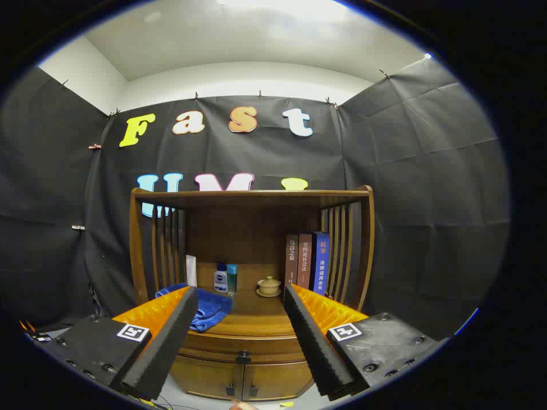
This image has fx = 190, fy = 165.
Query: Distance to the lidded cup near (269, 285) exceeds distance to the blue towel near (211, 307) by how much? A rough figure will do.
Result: 189 millimeters
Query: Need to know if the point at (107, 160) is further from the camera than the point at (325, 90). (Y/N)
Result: N
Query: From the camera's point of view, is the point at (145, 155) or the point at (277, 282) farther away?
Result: the point at (145, 155)
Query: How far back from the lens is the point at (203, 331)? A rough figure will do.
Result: 318 millimeters
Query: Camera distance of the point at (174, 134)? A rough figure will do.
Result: 1089 millimeters
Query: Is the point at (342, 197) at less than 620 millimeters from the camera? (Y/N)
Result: Y
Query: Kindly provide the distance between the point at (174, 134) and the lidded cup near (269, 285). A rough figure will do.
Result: 1228 millimeters
